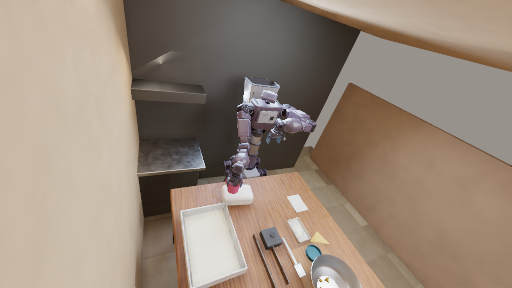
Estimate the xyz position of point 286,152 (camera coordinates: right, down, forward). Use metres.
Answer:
(0.510, 0.142, 3.167)

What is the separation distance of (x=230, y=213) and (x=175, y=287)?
2.928 feet

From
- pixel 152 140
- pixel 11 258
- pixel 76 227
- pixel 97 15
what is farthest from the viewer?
pixel 152 140

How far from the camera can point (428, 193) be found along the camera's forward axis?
220.7cm

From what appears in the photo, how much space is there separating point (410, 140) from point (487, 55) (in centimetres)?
138.0

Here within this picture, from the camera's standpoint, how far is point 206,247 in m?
1.266

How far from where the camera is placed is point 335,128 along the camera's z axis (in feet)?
10.909

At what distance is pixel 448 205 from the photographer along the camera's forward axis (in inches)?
81.02

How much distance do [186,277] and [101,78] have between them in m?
1.127

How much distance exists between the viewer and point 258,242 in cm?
140.2

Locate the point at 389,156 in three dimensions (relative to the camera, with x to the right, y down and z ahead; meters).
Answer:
(1.807, 0.169, 2.565)

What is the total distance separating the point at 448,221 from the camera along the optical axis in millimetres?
2063

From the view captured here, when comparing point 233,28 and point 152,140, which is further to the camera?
point 152,140

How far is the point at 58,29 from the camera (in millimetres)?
405

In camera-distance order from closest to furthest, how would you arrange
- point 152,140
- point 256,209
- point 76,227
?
point 76,227 < point 256,209 < point 152,140

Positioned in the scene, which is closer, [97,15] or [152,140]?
[97,15]

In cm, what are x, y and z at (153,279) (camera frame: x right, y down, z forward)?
(-91.8, 121.3, 169.6)

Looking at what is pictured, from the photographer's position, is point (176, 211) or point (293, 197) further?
point (293, 197)

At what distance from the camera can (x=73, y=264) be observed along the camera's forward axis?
42.3 cm

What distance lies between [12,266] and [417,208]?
10.305ft

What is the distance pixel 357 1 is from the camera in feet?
2.581

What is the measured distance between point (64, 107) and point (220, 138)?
203.0cm

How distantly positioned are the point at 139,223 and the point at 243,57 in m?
1.845
